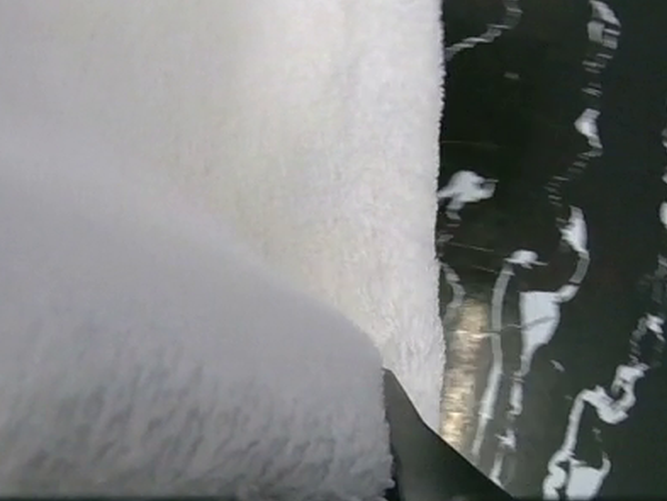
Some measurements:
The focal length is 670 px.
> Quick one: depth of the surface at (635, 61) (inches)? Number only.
8.4
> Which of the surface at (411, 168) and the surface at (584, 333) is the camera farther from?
surface at (584, 333)
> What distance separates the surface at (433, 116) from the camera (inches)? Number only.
7.2
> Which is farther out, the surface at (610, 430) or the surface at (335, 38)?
surface at (610, 430)
